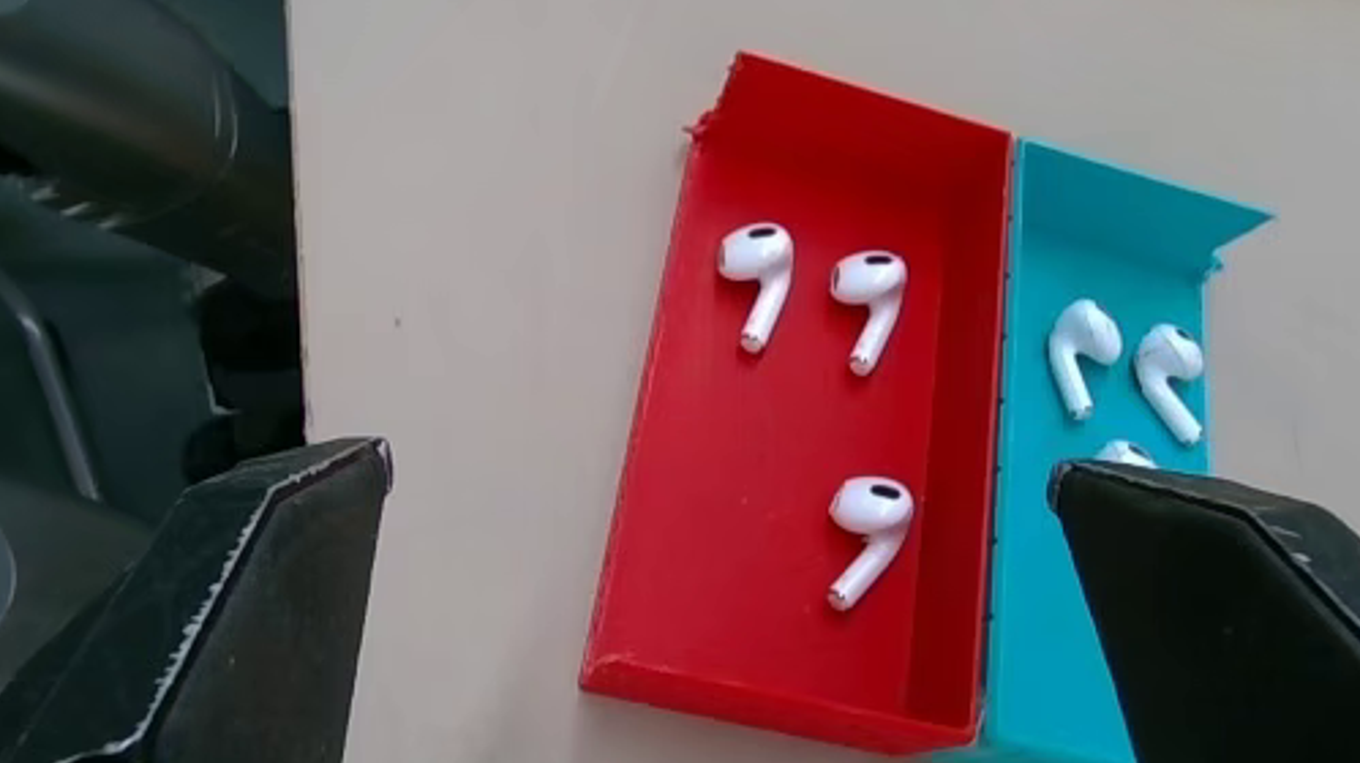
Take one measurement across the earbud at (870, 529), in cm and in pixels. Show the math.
Real size ≈ 2.4 cm
Endpoints: (870, 478), (870, 584)
Size in pixels = 584 - 478 = 106 px
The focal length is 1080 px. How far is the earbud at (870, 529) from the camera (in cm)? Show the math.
Distance = focal length · real size / size in pixels = 1080 · 2.4 / 106 = 24.5 cm
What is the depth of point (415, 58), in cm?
27.7
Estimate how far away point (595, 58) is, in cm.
29.0
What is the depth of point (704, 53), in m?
0.300
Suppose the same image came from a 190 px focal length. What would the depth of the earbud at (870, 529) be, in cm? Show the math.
Distance = focal length · real size / size in pixels = 190 · 2.4 / 106 = 4.3 cm
